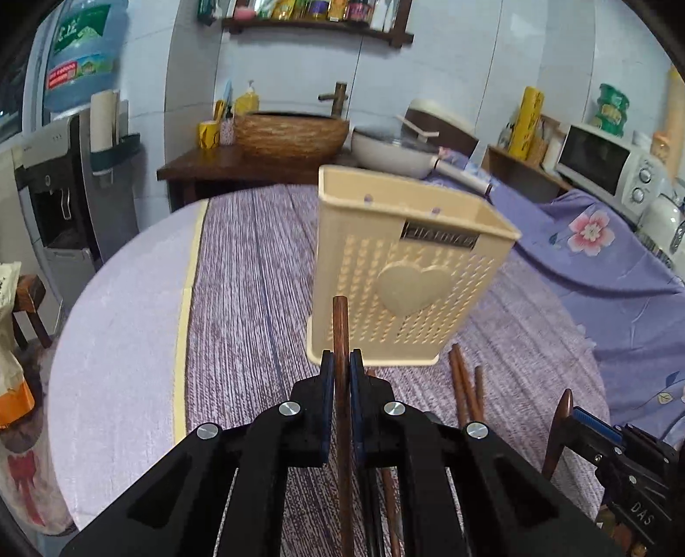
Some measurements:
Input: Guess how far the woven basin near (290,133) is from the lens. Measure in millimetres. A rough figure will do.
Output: Roughly 650mm.
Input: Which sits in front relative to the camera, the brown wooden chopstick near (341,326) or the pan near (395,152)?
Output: The brown wooden chopstick is closer to the camera.
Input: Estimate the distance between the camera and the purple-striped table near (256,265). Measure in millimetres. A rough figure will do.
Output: Roughly 331mm.
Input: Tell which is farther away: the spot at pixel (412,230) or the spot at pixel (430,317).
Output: My answer is the spot at pixel (430,317).
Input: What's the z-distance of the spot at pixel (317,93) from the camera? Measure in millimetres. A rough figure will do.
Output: It's 918mm away.
